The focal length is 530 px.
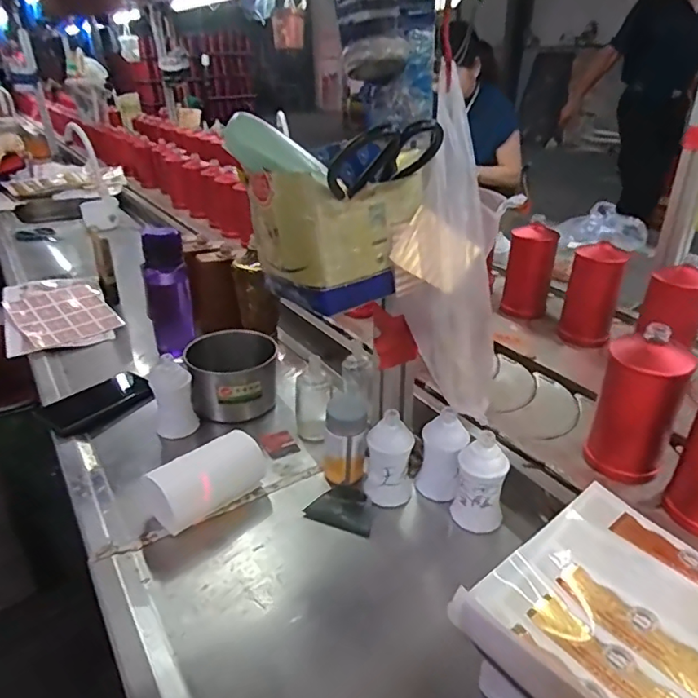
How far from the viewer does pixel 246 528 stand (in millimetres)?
643

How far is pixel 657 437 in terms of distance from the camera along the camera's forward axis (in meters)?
0.629

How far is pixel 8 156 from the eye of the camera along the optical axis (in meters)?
2.022

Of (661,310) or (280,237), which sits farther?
(661,310)

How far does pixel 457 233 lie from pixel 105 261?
0.873m

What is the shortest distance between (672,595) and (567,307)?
1.925 ft

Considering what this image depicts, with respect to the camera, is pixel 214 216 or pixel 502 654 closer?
pixel 502 654

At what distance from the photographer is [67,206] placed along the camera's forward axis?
1898mm

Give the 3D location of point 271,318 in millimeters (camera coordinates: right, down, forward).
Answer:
(-150, -59, 1023)

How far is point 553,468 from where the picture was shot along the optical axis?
0.667 meters

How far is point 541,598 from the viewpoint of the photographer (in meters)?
0.466

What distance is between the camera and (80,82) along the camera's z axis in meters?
1.662

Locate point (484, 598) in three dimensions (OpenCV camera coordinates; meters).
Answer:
(0.119, 0.219, 0.468)

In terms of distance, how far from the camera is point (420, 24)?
1.633 feet

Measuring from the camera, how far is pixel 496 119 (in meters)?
1.934

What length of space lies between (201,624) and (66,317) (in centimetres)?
76.3

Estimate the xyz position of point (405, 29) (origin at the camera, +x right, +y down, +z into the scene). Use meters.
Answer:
(0.052, -0.291, 0.486)

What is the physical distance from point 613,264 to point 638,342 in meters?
0.332

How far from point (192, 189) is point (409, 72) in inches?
52.09

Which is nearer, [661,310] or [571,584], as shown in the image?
[571,584]

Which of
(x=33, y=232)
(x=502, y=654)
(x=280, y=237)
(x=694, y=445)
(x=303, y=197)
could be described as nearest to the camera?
(x=502, y=654)

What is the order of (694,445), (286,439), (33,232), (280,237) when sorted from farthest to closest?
(33,232), (286,439), (694,445), (280,237)

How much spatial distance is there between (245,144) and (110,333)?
25.44 inches
